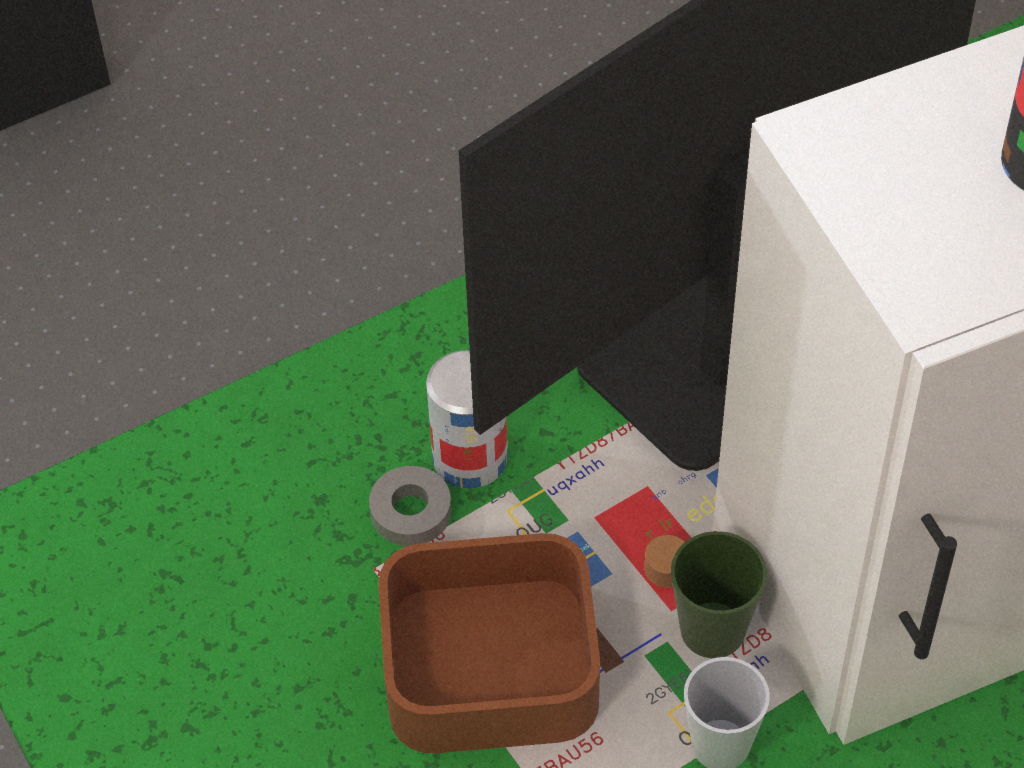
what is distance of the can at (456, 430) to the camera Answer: ~6.5 feet
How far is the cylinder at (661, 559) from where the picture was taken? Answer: ~6.5 feet
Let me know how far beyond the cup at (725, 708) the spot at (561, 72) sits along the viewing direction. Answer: ~4.2 feet
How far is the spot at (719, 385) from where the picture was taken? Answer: ~6.9 feet
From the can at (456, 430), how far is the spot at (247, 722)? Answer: ~1.0 feet
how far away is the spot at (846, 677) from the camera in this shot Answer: ~6.0 feet
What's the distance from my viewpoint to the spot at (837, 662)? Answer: ~6.0 feet
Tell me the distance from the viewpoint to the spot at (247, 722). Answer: ~6.3 feet
